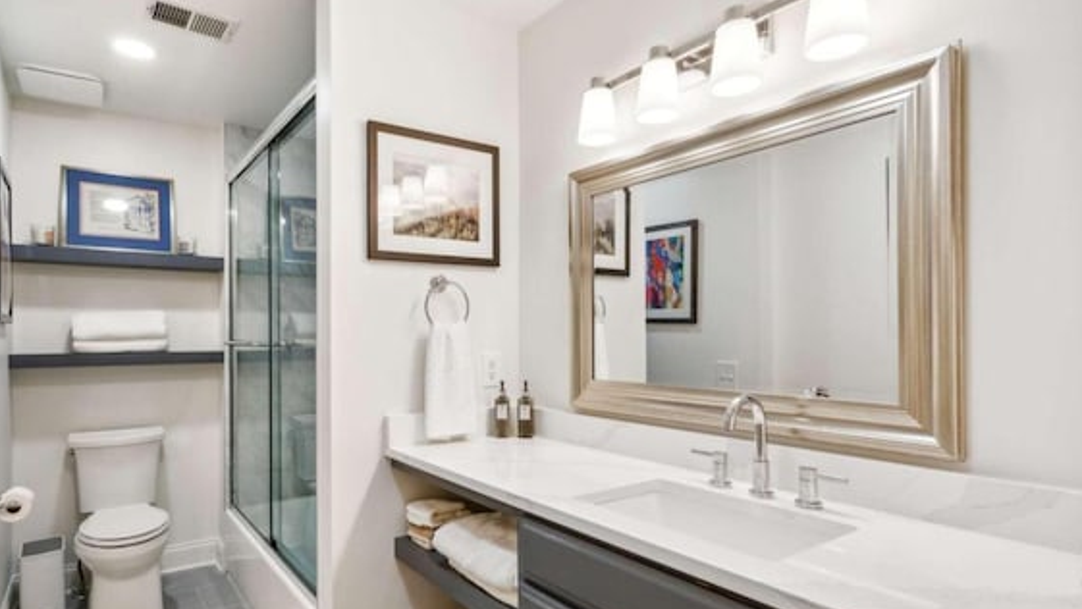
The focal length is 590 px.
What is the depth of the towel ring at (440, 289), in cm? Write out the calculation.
Edge pixels: (434, 275), (434, 323)
Physical size ≈ 16.3 cm
Apparent size = 323 - 275 = 48 px
Depth = focal length × physical size / apparent size = 590 × 16.3 / 48 = 200.4 cm
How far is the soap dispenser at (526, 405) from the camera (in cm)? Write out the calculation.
Edge pixels: (525, 379), (525, 438)
Physical size ≈ 20.9 cm
Apparent size = 438 - 379 = 59 px
Depth = focal length × physical size / apparent size = 590 × 20.9 / 59 = 209.0 cm
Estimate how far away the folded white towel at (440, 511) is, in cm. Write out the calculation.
Edge pixels: (405, 512), (468, 512)
Physical size ≈ 20.3 cm
Apparent size = 468 - 405 = 63 px
Depth = focal length × physical size / apparent size = 590 × 20.3 / 63 = 190.1 cm
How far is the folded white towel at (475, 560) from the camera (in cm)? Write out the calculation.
Edge pixels: (498, 512), (499, 600)
Physical size ≈ 24.1 cm
Apparent size = √((499 - 498)² + (600 - 512)²) = 88 px
Depth = focal length × physical size / apparent size = 590 × 24.1 / 88 = 161.6 cm
